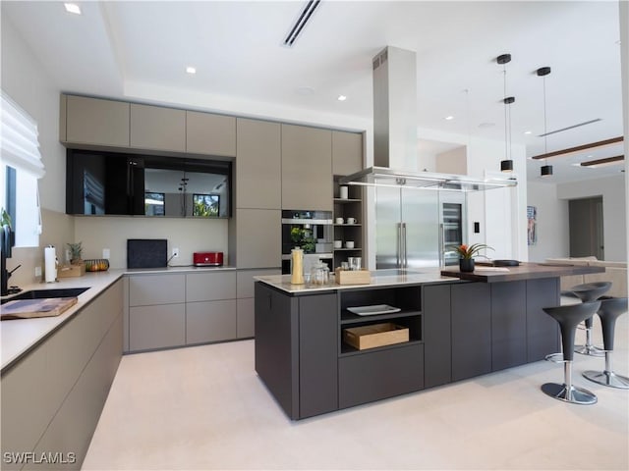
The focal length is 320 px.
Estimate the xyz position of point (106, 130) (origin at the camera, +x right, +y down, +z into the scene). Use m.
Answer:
(-2.21, -1.12, 3.44)

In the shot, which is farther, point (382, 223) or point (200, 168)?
point (382, 223)

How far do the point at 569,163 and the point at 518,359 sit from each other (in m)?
6.44

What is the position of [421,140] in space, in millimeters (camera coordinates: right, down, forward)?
(1765, -1570, 5359)

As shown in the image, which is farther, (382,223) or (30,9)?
(382,223)

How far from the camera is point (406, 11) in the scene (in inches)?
97.9

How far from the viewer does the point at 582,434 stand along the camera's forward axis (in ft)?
6.78

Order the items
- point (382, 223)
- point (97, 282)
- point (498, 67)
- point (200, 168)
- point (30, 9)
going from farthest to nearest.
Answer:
point (382, 223) > point (200, 168) > point (498, 67) > point (97, 282) > point (30, 9)

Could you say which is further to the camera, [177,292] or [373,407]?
[177,292]

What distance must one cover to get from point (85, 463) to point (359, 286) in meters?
1.92

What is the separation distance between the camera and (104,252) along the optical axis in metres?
3.83

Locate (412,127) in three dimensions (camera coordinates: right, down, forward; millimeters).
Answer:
(942, -1046, 3117)

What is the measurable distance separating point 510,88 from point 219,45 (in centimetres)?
330

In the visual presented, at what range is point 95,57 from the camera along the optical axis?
2713mm

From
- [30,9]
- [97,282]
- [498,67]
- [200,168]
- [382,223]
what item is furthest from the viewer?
[382,223]

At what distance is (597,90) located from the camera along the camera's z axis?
12.7 ft

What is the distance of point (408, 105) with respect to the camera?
309 cm

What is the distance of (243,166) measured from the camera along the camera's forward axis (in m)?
3.99

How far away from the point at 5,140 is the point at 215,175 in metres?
2.13

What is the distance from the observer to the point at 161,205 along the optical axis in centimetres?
381

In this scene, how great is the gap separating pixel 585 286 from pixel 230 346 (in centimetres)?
383

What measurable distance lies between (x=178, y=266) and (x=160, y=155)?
1.38 meters

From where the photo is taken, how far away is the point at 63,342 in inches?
58.3
